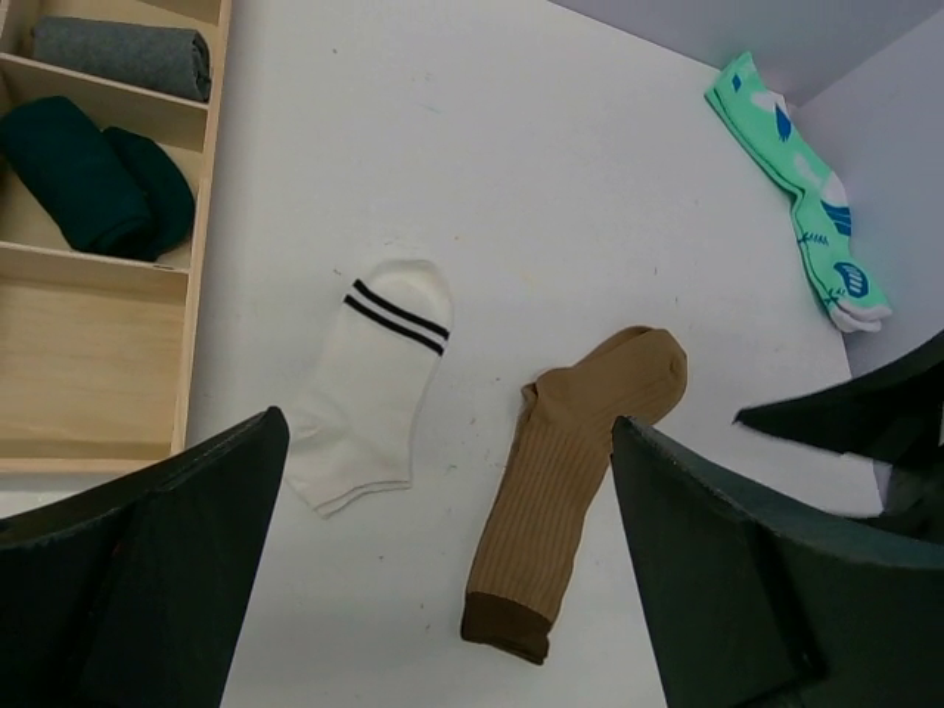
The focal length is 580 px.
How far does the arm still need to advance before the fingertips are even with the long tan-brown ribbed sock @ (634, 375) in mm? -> 230 millimetres
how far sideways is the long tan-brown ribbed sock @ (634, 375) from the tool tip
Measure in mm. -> Right: 147 millimetres
